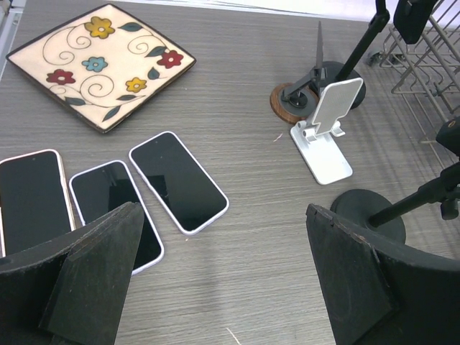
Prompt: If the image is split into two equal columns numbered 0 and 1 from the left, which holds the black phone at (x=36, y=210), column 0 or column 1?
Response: column 0

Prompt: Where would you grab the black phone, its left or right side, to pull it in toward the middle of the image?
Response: right

